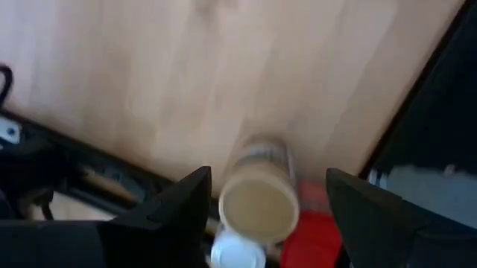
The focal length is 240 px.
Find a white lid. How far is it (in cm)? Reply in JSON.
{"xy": [237, 253], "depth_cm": 19.7}
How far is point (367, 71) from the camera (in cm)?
24.5
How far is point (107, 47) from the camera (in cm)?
26.7
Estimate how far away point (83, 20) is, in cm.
26.2
